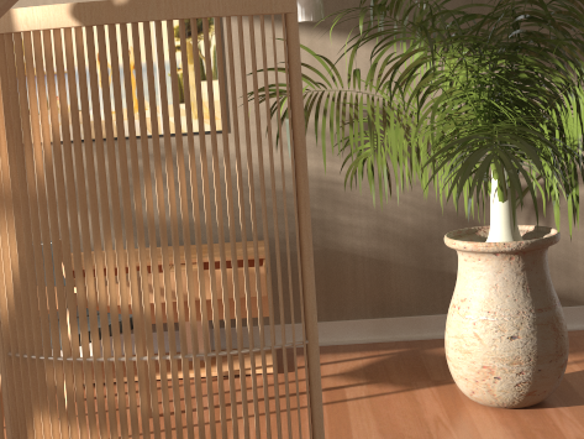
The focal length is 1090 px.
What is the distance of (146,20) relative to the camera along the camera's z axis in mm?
2299

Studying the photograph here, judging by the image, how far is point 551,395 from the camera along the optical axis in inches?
189

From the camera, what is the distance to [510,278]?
14.7ft

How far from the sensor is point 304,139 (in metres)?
2.41

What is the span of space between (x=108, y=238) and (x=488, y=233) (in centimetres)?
277

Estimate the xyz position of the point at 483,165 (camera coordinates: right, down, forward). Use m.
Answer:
(0.64, -0.18, 3.67)

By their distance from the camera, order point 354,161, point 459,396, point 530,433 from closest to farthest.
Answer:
point 530,433 < point 459,396 < point 354,161

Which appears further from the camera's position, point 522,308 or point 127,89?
point 522,308

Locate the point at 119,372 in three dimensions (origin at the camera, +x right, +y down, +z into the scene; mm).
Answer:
(-384, 340, 2423)

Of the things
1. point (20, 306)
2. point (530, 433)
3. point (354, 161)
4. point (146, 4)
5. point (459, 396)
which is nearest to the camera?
point (146, 4)

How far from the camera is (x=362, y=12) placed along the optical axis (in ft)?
13.1

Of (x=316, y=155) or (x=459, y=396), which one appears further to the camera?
(x=316, y=155)

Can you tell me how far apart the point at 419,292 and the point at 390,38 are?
1352 mm

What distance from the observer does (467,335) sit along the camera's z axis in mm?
4547

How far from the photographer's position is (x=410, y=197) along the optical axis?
582 centimetres

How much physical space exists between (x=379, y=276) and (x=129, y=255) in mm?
3608

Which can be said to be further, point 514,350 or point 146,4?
point 514,350

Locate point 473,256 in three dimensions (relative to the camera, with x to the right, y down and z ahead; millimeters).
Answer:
(749, 153, 4541)

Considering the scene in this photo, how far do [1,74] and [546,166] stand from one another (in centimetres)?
263

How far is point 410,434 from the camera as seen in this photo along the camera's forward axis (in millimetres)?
4392

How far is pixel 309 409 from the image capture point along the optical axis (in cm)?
248

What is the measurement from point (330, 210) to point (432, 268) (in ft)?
2.07

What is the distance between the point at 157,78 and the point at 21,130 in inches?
132
